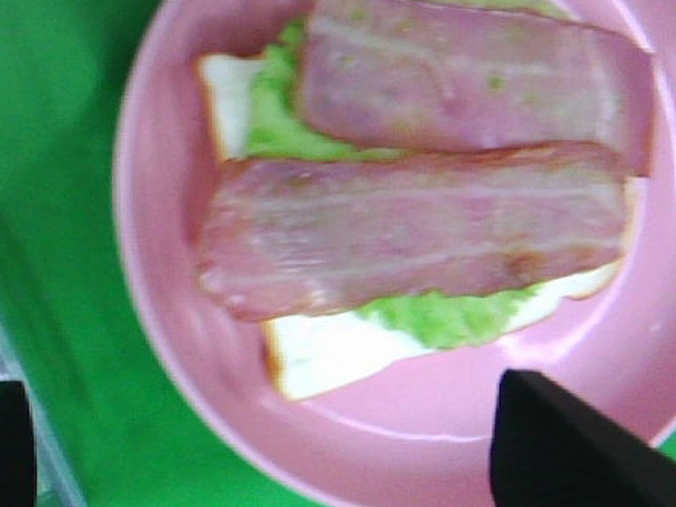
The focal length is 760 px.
Operator: How far do the fingertips need to slide left or right to match up with the lettuce at (444,323) (millimetres)? Answer in JSON. Use signs: + is right.
Robot: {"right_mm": 59}
Operator: How far is the plate at (391,447) laterally from where the fingertips are (millimetres)? Answer in JSON. Use signs: + is right.
Robot: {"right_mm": 46}
Operator: How much do I need to move up or down, in my own frame, to center the gripper on the plate at (391,447) (millimetres)? Answer in JSON. Count up as positive.
Robot: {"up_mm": -87}
Operator: how far left right up down to get on the bacon at (401,71)
(Unit: millimetres) Answer in JSON. Count right and up as positive.
Robot: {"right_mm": 42, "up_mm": 38}
Operator: Work out how far the plate at (391,447) is from the camera's viewpoint. (Unit: millimetres) Answer in JSON.
Robot: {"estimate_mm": 255}
Operator: Please estimate how far the lettuce at (444,323) lies ahead of the gripper tips along its pointing axis. (Unit: millimetres) Answer in JSON.
Robot: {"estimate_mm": 108}
